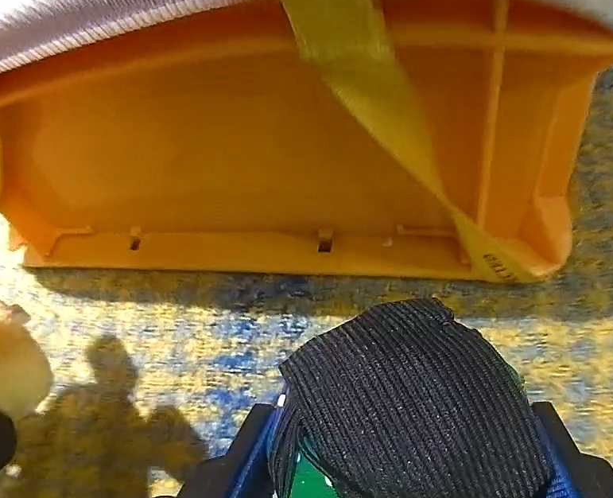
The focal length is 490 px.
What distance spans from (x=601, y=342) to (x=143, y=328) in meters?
0.18

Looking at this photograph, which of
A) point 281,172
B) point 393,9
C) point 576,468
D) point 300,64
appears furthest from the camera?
point 281,172

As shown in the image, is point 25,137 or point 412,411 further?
point 25,137

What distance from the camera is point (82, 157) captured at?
202 millimetres

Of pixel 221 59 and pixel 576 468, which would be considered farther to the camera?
pixel 221 59

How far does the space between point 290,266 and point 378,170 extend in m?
0.05

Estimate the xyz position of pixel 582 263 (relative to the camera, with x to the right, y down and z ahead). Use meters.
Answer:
(0.110, 0.005, 0.174)

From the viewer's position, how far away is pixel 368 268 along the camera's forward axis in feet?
0.64

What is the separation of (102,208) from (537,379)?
0.676 feet

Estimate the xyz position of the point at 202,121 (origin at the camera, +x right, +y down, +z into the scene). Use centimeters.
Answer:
(-4.0, -4.8, 17.7)

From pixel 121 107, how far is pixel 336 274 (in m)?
0.11

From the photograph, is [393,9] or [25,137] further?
[25,137]

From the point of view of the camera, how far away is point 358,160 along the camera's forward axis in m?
0.18

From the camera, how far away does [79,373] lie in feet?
0.61

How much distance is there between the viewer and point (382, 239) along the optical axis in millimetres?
201

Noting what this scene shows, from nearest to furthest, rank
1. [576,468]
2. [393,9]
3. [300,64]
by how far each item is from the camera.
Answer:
[576,468]
[393,9]
[300,64]

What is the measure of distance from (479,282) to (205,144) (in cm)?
11.9

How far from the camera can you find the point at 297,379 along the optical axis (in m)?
0.10

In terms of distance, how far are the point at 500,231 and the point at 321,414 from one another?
0.408 ft

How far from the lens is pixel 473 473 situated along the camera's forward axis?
7.8 centimetres

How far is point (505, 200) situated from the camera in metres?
0.17

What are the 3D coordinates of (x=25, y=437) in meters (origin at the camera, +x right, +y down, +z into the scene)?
(-0.122, 0.074, 0.170)

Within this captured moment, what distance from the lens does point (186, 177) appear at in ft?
0.66
